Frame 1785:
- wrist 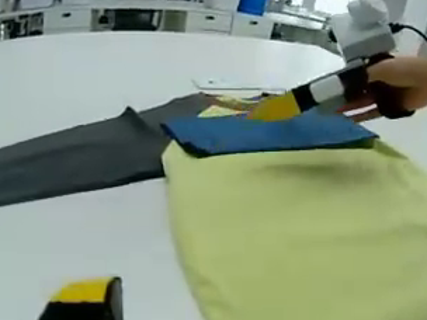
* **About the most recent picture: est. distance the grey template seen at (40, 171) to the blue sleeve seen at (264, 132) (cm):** 29
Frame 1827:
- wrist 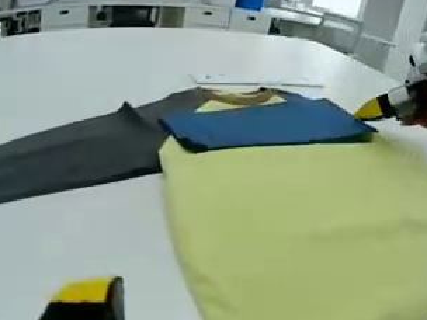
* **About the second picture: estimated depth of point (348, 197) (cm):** 29
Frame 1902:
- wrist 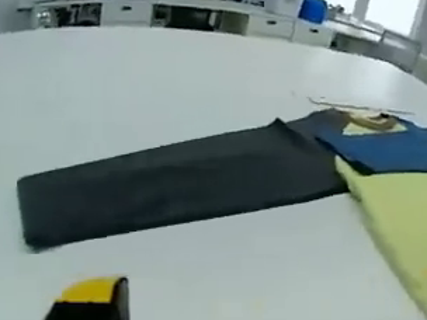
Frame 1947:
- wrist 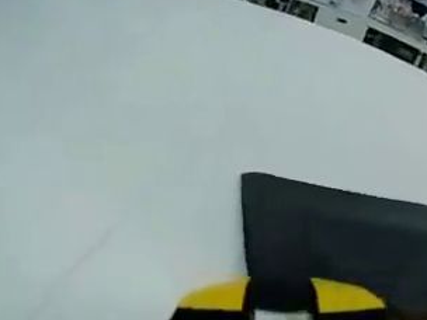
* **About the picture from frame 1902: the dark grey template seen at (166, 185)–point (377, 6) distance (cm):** 676
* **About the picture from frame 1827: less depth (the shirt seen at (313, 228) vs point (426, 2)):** shirt seen at (313, 228)
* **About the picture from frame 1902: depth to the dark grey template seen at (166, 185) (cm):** 27
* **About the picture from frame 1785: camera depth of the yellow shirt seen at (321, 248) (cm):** 23
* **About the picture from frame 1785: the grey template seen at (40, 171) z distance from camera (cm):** 28
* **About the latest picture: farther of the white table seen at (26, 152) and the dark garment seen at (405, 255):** white table
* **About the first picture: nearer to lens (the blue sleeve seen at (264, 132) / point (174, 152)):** point (174, 152)
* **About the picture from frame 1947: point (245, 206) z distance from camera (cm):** 17
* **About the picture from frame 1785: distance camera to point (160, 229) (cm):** 24
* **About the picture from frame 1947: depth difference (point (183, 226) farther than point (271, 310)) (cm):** 3
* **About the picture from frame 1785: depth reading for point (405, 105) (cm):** 31
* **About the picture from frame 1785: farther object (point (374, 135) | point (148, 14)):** point (148, 14)
